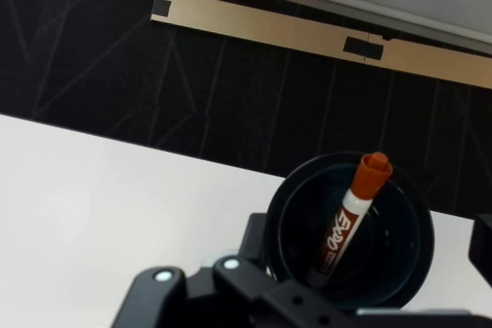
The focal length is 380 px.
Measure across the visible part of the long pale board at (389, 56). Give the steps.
Physical size ≈ 9.9 cm
Edges: (387, 68), (393, 39)
Apparent size = sqrt((393 - 387)^2 + (68 - 39)^2) = 30 px
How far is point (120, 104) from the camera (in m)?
1.060
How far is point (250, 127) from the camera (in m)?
1.102
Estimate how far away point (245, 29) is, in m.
1.138
